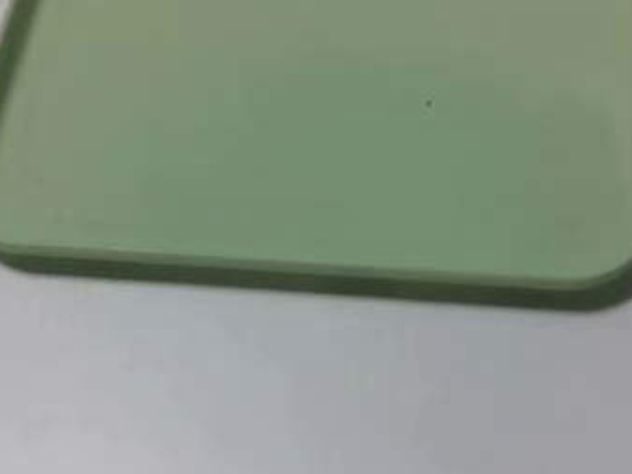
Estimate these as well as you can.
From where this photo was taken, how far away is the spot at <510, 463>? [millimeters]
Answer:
364 mm.
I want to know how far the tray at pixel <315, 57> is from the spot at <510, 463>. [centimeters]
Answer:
Just about 18.2 cm.
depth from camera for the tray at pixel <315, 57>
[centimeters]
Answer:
Somewhere near 45.7 cm.
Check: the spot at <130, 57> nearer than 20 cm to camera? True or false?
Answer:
false
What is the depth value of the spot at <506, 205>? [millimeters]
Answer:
It's 415 mm away.
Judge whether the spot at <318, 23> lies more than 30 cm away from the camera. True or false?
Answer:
true
